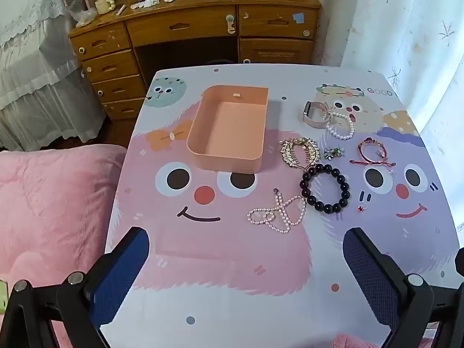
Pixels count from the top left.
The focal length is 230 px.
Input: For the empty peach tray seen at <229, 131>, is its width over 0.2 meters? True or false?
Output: False.
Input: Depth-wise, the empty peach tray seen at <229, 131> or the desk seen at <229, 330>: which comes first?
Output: the desk
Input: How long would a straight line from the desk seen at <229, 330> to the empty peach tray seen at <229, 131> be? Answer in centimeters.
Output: About 34.5 centimeters apart.
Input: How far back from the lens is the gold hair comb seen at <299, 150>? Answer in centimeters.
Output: Approximately 41.7 centimeters.
